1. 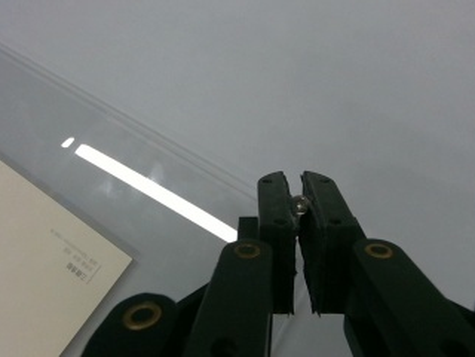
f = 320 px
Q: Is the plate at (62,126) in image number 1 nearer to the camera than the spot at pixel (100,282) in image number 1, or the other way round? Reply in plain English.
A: Closer: the spot at pixel (100,282) in image number 1
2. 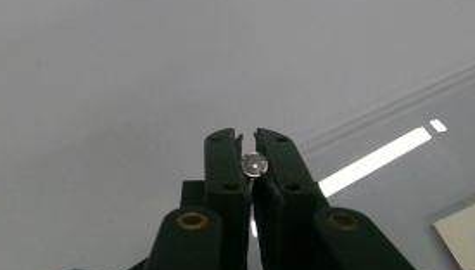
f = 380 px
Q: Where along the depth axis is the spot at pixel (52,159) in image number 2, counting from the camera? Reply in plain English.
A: The camera is 14.9 centimeters from the spot at pixel (52,159) in image number 2.
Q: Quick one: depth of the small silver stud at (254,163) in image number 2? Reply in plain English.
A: Its depth is about 9.3 centimeters.
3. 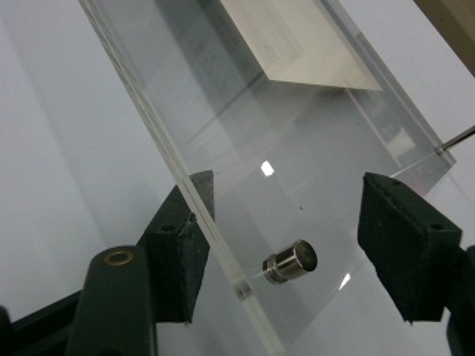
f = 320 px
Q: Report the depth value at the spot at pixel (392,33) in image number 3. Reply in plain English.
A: Somewhere near 31.5 centimeters.
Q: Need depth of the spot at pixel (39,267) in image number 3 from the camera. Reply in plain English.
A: Close to 10.1 centimeters.
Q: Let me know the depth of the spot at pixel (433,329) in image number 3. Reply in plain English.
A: Its depth is about 15.1 centimeters.
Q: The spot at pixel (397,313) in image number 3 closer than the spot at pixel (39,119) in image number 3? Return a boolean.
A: False
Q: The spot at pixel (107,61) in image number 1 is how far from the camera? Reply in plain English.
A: Somewhere near 19.1 centimeters.
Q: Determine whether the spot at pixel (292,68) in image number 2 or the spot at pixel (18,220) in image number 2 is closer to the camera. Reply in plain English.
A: The spot at pixel (18,220) in image number 2, it seems.
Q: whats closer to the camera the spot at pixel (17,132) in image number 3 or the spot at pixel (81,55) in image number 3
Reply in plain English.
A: The spot at pixel (17,132) in image number 3, it seems.
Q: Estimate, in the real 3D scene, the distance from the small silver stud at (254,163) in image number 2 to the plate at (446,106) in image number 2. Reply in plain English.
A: ~11.8 centimeters
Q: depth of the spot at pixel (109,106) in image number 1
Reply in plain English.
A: I'd estimate 18.1 centimeters.
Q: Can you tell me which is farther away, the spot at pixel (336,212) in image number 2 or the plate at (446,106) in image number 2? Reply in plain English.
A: The farther one is the plate at (446,106) in image number 2.
